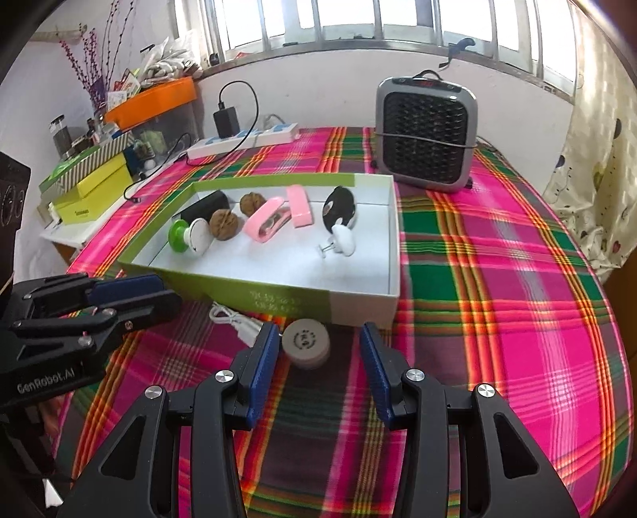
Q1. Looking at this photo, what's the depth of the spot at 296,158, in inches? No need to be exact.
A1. It's about 14 inches away.

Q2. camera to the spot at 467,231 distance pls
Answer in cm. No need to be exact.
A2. I'd say 21 centimeters.

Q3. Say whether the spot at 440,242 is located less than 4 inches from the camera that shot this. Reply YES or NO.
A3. NO

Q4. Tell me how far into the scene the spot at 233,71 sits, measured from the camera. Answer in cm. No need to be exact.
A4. Estimated at 47 centimeters.

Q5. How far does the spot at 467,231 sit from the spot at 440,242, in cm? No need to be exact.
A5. I'd say 4 centimeters.

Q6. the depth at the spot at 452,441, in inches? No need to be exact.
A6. Maybe 4 inches.

